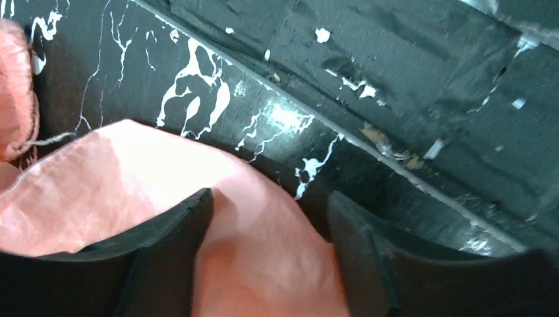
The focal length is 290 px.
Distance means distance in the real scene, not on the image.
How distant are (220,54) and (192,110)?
0.037 m

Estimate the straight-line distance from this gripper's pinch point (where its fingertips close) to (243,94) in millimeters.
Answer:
57

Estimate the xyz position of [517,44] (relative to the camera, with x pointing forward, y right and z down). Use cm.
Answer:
(11.3, 9.8, -4.7)

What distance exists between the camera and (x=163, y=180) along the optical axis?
0.516 feet

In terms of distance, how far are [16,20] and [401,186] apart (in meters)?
0.286

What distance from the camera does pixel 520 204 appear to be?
126 mm

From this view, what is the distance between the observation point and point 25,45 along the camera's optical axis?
0.667 ft

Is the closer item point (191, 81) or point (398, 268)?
point (398, 268)

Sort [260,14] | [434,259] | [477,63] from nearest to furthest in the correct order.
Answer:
[434,259] < [477,63] < [260,14]

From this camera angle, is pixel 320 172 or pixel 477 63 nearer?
pixel 477 63

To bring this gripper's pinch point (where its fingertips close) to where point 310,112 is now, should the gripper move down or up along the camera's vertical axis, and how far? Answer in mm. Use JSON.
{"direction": "up", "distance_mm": 43}

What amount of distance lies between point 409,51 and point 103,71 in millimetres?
186

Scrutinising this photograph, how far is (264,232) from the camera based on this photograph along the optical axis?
135 mm

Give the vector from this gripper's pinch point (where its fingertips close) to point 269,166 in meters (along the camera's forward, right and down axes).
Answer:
(0.012, -0.001, -0.015)

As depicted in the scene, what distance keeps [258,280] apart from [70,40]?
0.201m

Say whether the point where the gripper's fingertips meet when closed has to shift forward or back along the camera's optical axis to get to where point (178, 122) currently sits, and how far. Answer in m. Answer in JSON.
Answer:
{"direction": "forward", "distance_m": 0.027}

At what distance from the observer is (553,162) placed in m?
0.118

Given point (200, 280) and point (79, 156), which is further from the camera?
point (79, 156)

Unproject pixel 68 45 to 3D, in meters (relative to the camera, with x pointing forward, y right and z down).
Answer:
(0.195, -0.143, -0.080)

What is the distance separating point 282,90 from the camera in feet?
0.498

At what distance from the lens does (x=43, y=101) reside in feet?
0.707

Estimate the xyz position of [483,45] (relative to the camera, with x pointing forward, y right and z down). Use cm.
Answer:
(11.7, 8.7, -4.8)

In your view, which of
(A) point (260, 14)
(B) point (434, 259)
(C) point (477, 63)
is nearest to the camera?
(B) point (434, 259)

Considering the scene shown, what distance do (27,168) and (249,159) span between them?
7.85 inches

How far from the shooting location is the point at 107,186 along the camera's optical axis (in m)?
0.161

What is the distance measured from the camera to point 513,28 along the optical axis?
0.112 m

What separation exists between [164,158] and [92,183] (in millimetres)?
44
